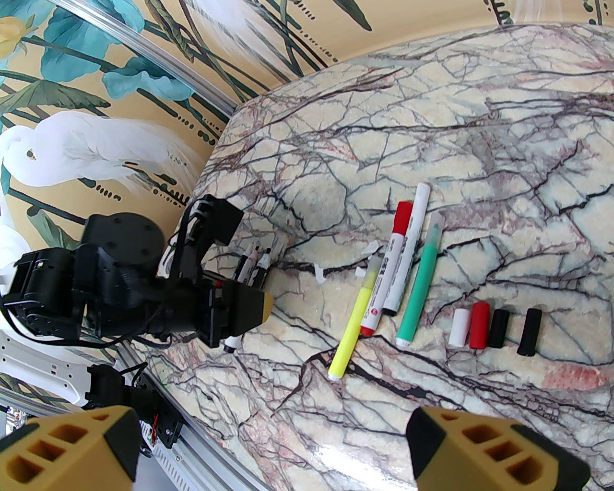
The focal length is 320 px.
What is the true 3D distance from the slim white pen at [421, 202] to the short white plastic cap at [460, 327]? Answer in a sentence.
As the crow flies, the slim white pen at [421, 202] to the short white plastic cap at [460, 327] is 138 mm.
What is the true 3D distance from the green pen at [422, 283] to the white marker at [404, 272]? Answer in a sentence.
As the crow flies, the green pen at [422, 283] to the white marker at [404, 272] is 24 mm.
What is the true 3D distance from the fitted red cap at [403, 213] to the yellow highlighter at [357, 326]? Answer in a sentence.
As the crow flies, the fitted red cap at [403, 213] to the yellow highlighter at [357, 326] is 125 mm.
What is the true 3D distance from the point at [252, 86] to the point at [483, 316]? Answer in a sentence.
As the crow flies, the point at [252, 86] to the point at [483, 316] is 790 mm.
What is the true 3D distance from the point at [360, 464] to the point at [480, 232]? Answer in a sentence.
As the crow flies, the point at [360, 464] to the point at [480, 232] is 246 mm.
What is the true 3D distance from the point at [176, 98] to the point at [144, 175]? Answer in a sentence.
As the crow flies, the point at [176, 98] to the point at [144, 175] is 244 mm.
